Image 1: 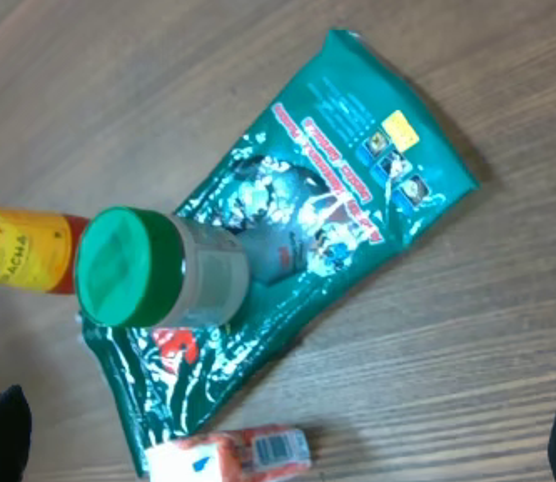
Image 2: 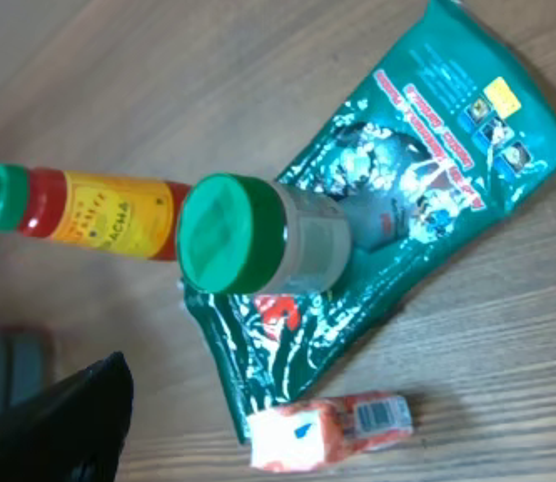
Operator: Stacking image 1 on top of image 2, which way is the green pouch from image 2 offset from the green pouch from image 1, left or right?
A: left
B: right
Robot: B
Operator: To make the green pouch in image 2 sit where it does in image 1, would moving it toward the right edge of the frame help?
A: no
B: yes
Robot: A
